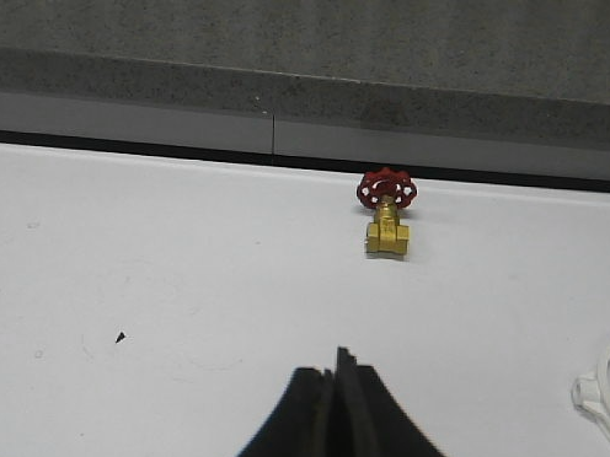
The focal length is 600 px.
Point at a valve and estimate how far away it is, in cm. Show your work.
Location: (386, 191)
Endpoints: (382, 251), (388, 168)
Span in pixels = √((388 - 382)² + (251 - 168)²) = 83 px
Real span ≈ 7.3 cm
Depth = focal length · real span / span in pixels = 600 · 7.3 / 83 = 52.8 cm
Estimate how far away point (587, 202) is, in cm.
58.6
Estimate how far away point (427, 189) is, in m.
0.582
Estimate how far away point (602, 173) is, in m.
0.592
